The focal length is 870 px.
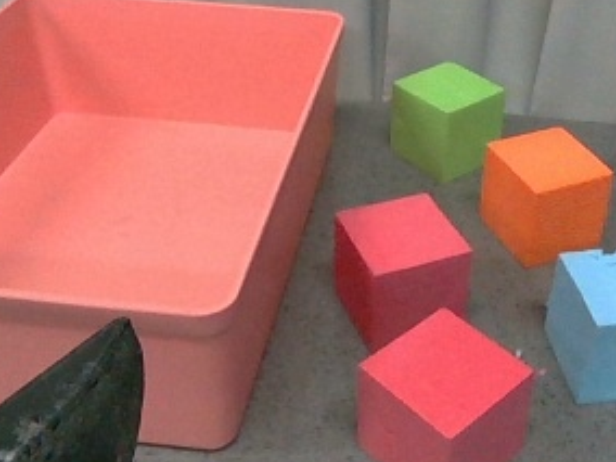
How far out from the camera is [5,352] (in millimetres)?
416

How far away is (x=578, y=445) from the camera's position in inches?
17.08

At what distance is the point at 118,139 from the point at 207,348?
338 mm

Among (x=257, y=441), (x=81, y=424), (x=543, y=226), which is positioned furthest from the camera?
(x=543, y=226)

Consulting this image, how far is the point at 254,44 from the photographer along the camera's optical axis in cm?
65.8

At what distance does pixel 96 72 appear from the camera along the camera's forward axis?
698 millimetres

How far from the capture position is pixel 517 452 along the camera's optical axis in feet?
1.41

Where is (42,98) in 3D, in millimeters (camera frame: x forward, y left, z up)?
(698, 204, 104)

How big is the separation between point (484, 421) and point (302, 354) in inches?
5.42

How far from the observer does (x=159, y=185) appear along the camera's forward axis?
63.5cm

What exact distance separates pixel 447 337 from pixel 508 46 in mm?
367

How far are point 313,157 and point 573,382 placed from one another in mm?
222

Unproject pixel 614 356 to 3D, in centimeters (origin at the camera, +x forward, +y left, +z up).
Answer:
(43.5, -15.9, -6.5)

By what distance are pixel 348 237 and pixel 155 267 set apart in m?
0.14

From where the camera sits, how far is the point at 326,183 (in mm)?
639

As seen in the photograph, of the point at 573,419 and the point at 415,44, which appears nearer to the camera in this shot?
the point at 573,419

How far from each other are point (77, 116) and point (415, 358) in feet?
1.37

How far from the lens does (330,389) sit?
1.551 feet

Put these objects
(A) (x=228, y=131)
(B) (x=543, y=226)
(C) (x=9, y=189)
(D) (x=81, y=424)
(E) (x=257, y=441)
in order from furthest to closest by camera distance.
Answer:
(A) (x=228, y=131) > (C) (x=9, y=189) > (B) (x=543, y=226) > (E) (x=257, y=441) > (D) (x=81, y=424)

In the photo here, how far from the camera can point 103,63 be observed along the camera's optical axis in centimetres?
69.3

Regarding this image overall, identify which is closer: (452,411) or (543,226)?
(452,411)

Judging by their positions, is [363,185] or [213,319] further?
[363,185]

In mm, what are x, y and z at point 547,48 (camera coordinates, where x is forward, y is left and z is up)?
(676, -193, 147)
